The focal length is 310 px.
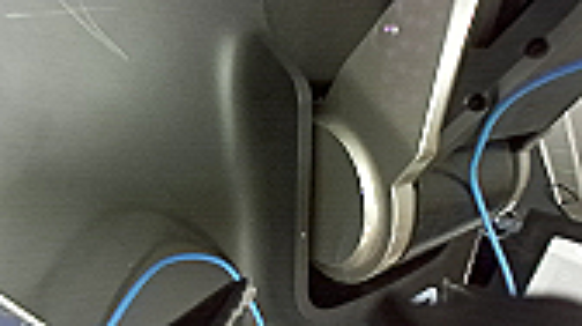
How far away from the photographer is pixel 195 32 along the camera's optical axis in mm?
198

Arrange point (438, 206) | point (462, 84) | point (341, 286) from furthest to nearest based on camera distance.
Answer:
1. point (341, 286)
2. point (438, 206)
3. point (462, 84)

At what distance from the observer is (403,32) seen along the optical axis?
15.9cm

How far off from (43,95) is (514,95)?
0.729ft

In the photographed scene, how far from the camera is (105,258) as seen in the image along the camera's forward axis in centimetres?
17.9

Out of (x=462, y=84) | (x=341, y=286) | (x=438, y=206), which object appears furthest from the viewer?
(x=341, y=286)

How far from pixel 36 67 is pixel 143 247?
11.2cm

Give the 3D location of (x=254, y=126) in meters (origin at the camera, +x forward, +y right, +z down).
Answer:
(0.208, -0.022, -0.030)

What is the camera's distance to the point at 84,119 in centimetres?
16.8

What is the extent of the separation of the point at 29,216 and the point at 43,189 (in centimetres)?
1.5

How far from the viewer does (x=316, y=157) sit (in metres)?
0.20

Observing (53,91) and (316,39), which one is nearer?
(53,91)

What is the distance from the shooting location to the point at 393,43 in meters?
0.16

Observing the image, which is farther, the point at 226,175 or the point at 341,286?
the point at 341,286

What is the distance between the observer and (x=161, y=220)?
0.20m

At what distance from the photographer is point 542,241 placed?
3.098 ft

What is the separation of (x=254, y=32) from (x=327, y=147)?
0.09m

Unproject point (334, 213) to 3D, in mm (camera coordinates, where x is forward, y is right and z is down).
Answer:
(198, 30, 26)

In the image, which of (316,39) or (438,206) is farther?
(316,39)

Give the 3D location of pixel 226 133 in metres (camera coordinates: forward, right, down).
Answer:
(0.210, -0.041, -0.026)

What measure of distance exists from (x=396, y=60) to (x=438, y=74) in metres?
0.02

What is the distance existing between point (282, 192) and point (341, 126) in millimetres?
58

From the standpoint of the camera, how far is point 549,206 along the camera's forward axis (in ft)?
4.10
